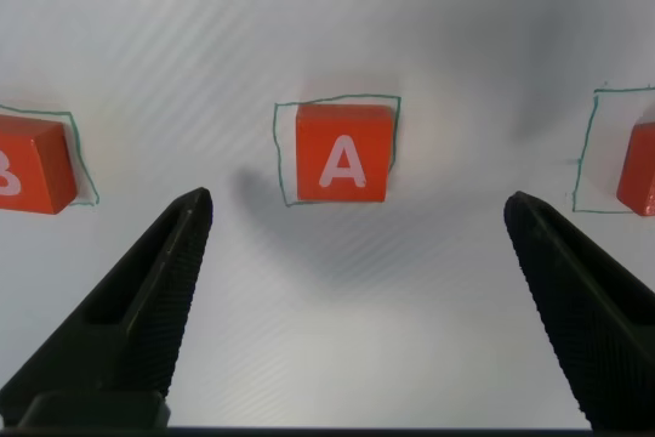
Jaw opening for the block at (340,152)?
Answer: 3.0 centimeters
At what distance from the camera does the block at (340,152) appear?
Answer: 12.4 centimeters
